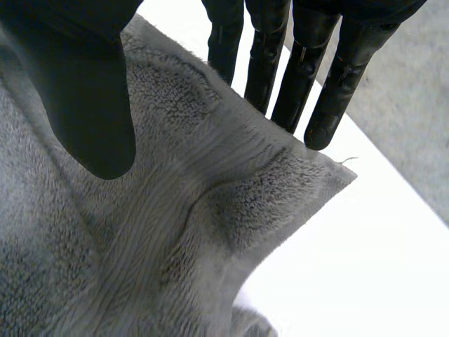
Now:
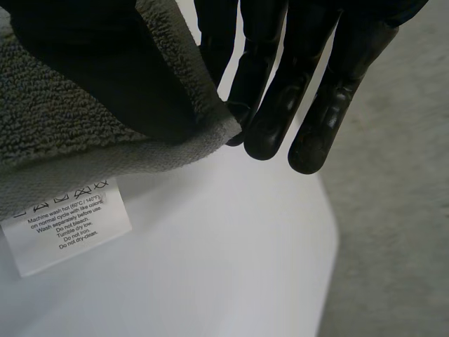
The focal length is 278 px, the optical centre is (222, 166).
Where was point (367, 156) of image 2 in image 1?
out of view
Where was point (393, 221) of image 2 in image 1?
out of view
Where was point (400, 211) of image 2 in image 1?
out of view
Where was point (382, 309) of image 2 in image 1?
out of view
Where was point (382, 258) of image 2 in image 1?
out of view
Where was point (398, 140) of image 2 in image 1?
out of view
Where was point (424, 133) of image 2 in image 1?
out of view
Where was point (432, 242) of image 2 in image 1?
out of view
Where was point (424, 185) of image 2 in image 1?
out of view
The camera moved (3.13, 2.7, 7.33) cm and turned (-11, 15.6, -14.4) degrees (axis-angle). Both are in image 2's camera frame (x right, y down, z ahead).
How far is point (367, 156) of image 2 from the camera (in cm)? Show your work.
In image 1: out of view, so can't triangulate
Depth: about 55.8 cm
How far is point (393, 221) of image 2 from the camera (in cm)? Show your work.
In image 1: out of view, so can't triangulate
Depth: about 57.3 cm
